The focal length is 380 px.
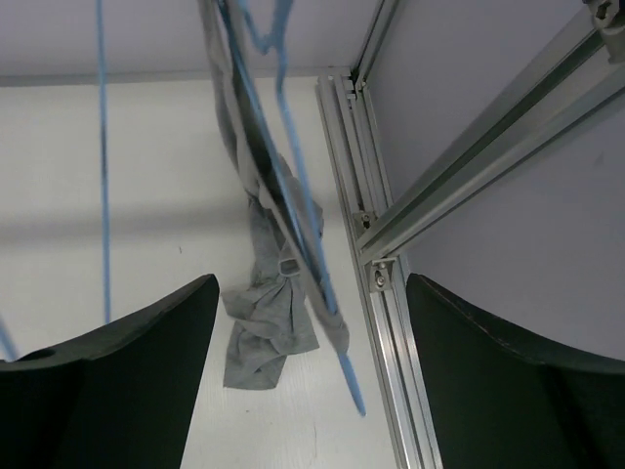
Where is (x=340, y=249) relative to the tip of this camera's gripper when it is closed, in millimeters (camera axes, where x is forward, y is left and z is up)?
(438, -43, 2)

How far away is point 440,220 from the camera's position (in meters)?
0.367

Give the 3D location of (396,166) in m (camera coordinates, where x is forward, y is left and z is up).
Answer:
(0.631, -0.138, 0.121)

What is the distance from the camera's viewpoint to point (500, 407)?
75 millimetres

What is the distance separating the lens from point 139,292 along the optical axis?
525 millimetres

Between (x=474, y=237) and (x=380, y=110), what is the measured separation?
33.7 cm

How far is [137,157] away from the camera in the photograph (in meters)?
0.579

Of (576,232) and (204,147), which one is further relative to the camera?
(204,147)

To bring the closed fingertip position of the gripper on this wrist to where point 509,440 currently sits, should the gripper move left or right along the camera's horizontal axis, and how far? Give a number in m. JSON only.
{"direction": "right", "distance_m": 0.039}

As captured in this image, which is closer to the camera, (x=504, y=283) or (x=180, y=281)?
(x=504, y=283)

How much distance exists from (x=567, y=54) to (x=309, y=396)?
1.552 feet

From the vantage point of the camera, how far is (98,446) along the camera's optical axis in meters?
0.072

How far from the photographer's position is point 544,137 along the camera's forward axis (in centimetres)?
21.8

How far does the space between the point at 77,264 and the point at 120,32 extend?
337 millimetres

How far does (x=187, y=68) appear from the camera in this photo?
0.632 metres

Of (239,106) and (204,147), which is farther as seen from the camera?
(204,147)

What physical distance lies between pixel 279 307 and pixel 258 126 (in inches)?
10.90

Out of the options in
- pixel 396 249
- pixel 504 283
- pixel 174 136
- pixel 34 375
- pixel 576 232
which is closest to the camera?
pixel 34 375

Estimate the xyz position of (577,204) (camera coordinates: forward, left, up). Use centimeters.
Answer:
(28.9, -20.2, 2.7)

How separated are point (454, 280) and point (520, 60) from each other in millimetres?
255

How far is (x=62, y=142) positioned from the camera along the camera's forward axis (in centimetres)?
56.7

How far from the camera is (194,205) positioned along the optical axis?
57.1 centimetres

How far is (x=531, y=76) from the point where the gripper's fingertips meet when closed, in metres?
0.176

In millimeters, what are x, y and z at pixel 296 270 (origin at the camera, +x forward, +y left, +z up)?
(473, 21, -38)

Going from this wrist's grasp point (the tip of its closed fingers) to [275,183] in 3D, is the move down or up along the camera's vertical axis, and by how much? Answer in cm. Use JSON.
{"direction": "up", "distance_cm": 6.5}

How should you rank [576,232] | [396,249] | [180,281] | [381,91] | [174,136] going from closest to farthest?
1. [576,232]
2. [396,249]
3. [180,281]
4. [174,136]
5. [381,91]

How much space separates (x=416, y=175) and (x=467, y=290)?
0.194 metres
